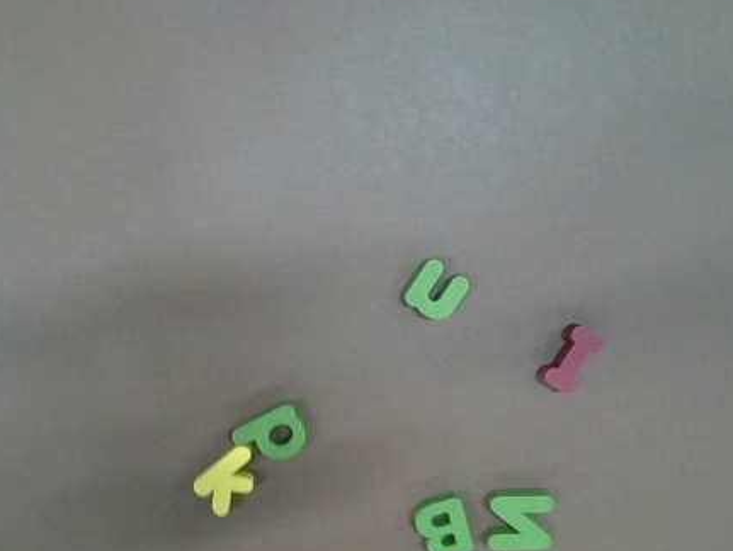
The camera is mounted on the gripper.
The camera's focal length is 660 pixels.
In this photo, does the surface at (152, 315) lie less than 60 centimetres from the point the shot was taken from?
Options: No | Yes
Yes
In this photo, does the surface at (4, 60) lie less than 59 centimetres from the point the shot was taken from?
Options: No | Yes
Yes
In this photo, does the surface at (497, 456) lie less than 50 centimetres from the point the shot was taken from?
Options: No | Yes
Yes
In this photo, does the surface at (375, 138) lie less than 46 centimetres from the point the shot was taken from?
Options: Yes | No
Yes
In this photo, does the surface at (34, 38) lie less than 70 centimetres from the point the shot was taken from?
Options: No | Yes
Yes
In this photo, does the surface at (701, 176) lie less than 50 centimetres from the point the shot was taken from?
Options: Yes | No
Yes
